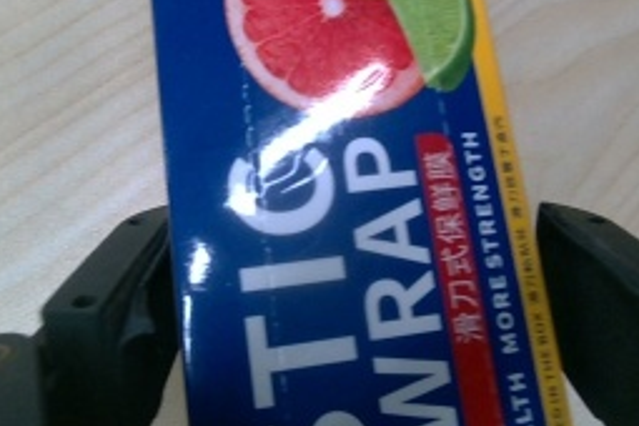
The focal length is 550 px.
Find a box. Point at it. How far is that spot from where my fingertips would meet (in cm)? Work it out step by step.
Where the fingertips would meet: at (354, 241), depth ≈ 11.4 cm
Box: at (367, 156), depth ≈ 7.7 cm
Forward = object depth − fingertip depth = 7.7 − 11.4 = -3.7 cm
Right of the fingertips ≈ -0.1 cm
Down from the fingertips ≈ -1.4 cm
Straight-line distance = √(forward² + right² + down²) = √((-3.7)² + (-0.1)² + (-1.4)²) = 4.0 cm
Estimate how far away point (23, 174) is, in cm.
12.0
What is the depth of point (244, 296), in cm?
7.1
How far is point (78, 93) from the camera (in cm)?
12.5
